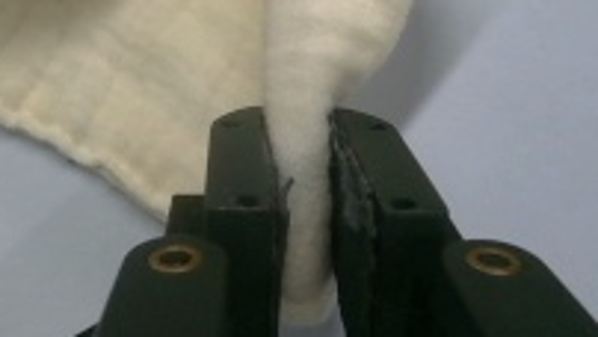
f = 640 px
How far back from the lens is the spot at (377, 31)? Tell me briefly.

Maybe 10.4 cm.

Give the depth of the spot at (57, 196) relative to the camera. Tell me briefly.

Maybe 11.7 cm.

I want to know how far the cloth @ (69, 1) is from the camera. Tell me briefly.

I'd estimate 11.8 cm.

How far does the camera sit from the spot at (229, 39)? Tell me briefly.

Roughly 12.3 cm.

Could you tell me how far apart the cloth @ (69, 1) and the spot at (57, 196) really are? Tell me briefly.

Just about 3.7 cm.

